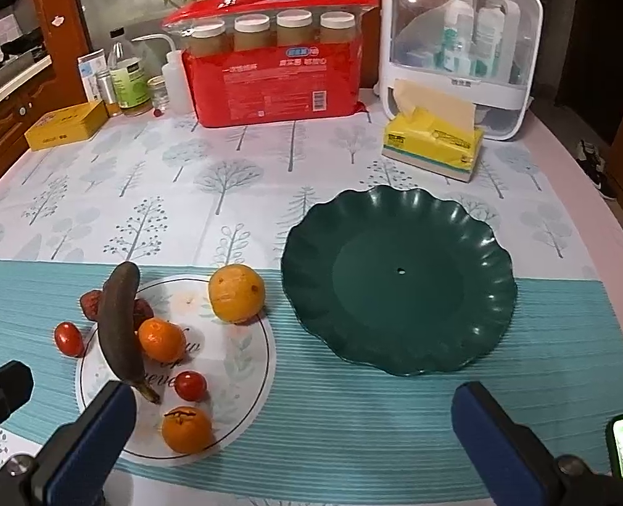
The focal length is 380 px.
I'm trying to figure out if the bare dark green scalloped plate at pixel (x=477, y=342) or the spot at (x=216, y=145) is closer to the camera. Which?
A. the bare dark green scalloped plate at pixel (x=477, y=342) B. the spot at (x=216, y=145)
A
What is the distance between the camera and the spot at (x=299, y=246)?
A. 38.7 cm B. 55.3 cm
A
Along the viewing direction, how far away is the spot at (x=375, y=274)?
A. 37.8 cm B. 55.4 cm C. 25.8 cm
A
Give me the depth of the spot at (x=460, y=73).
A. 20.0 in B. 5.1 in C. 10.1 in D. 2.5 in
A
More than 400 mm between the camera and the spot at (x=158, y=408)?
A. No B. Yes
A
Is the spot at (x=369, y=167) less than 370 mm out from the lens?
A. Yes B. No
B
